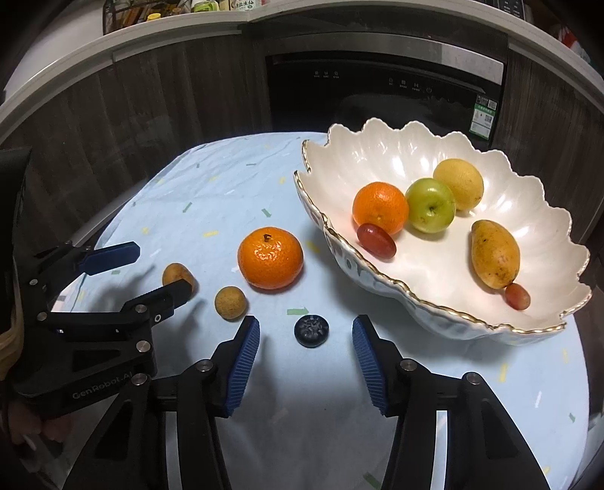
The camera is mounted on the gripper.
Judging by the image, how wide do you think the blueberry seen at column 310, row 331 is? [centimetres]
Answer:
2.1
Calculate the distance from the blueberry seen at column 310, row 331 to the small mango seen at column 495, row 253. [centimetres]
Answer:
14.5
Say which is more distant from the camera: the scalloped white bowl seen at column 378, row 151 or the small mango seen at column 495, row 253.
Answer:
scalloped white bowl
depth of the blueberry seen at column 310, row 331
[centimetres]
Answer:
13.6
